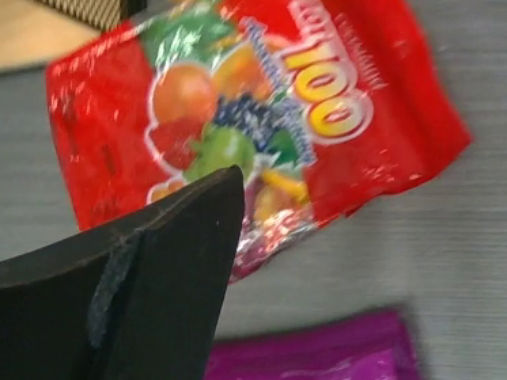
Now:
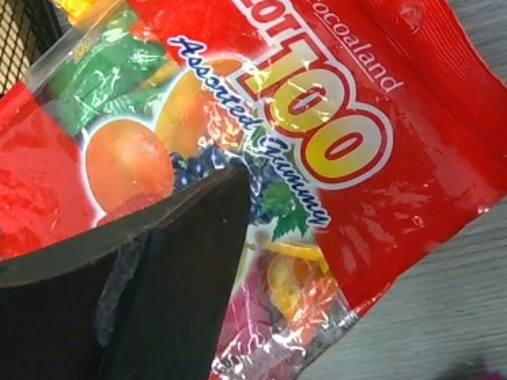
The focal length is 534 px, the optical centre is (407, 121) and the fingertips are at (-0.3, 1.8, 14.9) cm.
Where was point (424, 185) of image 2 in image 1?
[383, 153]
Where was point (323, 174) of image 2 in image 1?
[318, 131]
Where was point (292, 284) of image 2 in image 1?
[272, 207]
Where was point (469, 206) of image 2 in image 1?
[409, 176]
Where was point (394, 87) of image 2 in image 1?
[380, 86]
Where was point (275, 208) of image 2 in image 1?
[280, 146]
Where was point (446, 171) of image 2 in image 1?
[399, 149]
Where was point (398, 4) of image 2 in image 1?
[395, 39]
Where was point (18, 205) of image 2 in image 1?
[95, 105]
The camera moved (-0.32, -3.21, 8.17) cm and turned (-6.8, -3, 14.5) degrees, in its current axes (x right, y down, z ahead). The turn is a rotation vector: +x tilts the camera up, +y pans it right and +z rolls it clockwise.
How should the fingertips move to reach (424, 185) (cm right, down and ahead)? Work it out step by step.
Match in image 1: (383, 153)
Lens distortion: small
Without the rotation = (383, 153) rotated by (6.8, 3, -14.5) degrees = (411, 92)
Shift in y = 92 − 185 = -93 px
Pixels from centre = 92 − 121 = -29 px
Depth = (focal length × move down − pixels from centre × move ahead) / shift = (534 × (-3.21) − (-29) × 8.17) / (-93) = (-1714.14 − (-236.93)) / (-93) = -1477.21 / (-93) = 15.9 cm
Right of the camera = (x − centre x) × depth / focal length = (424 − 407) × 15.9 / 534 = 0.5 cm
Down from the camera = (y − centre y) × depth / focal length = (185 − 121) × 15.9 / 534 = 1.9 cm
From the fingertips = (right, down, depth) − fingertips = (0.5, 1.9, 15.9) − (-0.3, 1.8, 14.9) = (0.8, 0.1, 1.0) cm
Would the fingertips close on that exact spot? yes
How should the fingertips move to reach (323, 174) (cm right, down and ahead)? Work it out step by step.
Match in image 1: (318, 131)
Lens distortion: small
Without the rotation = (318, 131) rotated by (6.8, 3, -14.5) degrees = (343, 87)
Shift in y = 87 − 174 = -87 px
Pixels from centre = 87 − 121 = -34 px
Depth = (focal length × move down − pixels from centre × move ahead) / shift = (534 × (-3.21) − (-34) × 8.17) / (-87) = (-1714.14 − (-277.78)) / (-87) = -1436.36 / (-87) = 16.5 cm
Right of the camera = (x − centre x) × depth / focal length = (323 − 407) × 16.5 / 534 = -2.6 cm
Down from the camera = (y − centre y) × depth / focal length = (174 − 121) × 16.5 / 534 = 1.6 cm
From the fingertips = (right, down, depth) − fingertips = (-2.6, 1.6, 16.5) − (-0.3, 1.8, 14.9) = (-2.3, -0.2, 1.6) cm
Would the fingertips close on that exact spot? maybe
